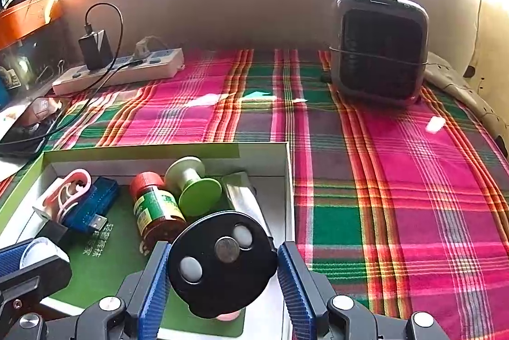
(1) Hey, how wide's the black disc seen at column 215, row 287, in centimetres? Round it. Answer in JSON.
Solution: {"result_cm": 4}
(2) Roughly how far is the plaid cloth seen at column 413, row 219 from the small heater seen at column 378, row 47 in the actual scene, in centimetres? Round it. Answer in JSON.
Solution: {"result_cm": 19}
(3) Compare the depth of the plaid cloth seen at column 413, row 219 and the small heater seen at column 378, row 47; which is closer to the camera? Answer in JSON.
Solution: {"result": "plaid cloth"}
